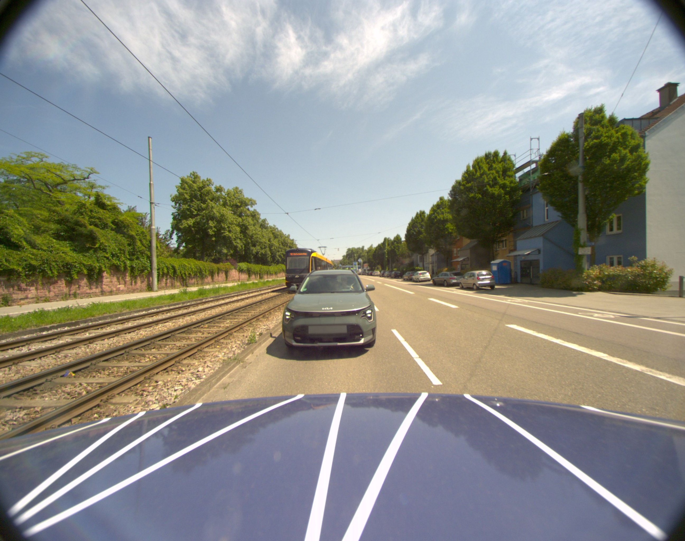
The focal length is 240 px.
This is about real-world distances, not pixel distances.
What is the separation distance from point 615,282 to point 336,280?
17.9 meters

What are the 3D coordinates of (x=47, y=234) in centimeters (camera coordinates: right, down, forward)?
(-1677, -220, 1362)

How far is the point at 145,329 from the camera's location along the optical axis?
738cm

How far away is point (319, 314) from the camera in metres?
4.27

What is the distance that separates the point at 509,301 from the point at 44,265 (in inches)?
914

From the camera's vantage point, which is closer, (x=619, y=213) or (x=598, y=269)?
(x=598, y=269)

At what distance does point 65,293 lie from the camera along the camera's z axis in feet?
41.4

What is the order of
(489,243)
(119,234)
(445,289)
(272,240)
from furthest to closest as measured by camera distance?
(272,240) > (489,243) > (445,289) > (119,234)

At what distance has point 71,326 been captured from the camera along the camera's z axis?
7458mm

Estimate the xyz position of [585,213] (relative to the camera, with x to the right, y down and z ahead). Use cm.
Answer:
(1514, -372, 1504)

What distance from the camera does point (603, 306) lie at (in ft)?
34.8

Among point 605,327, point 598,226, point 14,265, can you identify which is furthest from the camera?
point 598,226

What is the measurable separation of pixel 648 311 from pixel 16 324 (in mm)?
21255

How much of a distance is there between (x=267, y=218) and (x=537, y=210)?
5208cm

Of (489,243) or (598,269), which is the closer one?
(598,269)

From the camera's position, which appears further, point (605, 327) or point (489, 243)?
point (489, 243)

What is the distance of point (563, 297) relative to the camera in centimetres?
1341

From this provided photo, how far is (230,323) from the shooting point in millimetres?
8581

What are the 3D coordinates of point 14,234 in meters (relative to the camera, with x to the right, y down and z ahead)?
(-14.75, -1.71, 10.78)

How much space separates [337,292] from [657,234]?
20.3 metres

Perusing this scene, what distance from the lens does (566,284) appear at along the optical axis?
49.8 feet

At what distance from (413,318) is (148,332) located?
8.32 metres

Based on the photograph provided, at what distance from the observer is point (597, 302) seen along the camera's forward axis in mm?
11518
